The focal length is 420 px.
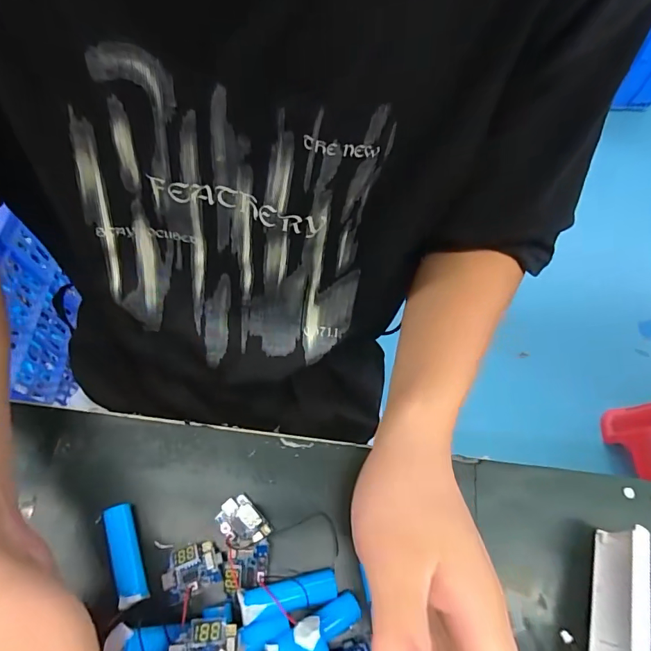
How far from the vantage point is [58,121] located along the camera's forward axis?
21.6 cm

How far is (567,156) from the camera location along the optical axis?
9.87 inches

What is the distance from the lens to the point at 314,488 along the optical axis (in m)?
0.255

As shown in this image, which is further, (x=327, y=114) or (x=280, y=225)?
(x=280, y=225)

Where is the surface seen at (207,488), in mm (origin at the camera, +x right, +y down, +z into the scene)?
(-71, 99, 255)

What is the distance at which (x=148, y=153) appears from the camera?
225mm

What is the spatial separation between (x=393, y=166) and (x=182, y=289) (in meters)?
0.170

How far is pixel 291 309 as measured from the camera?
1.079 feet

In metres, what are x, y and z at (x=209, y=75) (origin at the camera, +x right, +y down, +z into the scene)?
(-0.054, -0.117, 0.198)

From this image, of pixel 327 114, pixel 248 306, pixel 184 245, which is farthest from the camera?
pixel 248 306

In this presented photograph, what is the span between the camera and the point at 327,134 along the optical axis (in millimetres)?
208

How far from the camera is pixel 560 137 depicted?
0.784ft

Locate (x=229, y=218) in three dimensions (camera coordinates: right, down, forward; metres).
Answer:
(-0.061, -0.068, 0.266)

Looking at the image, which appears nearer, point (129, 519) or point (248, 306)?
point (129, 519)

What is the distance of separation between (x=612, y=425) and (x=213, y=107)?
117.1cm

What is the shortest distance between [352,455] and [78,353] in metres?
0.318

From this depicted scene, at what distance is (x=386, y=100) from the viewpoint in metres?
0.199

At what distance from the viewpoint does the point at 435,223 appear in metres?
0.277

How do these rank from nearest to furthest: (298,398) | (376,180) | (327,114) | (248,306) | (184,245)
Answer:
(327,114) → (376,180) → (184,245) → (248,306) → (298,398)

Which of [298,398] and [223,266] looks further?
[298,398]

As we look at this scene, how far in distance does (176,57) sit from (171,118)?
3.0 centimetres

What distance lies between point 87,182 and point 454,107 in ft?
0.671

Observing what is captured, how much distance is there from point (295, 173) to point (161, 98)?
2.88 inches
